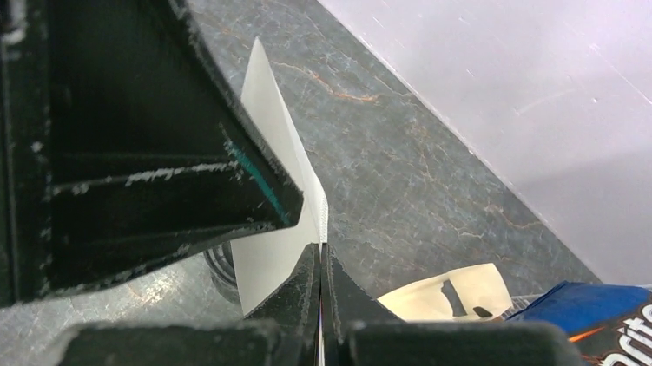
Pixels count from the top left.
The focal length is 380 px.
Please report the distance between the fingertips and the blue chip bag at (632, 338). Round it.
About 29 centimetres.
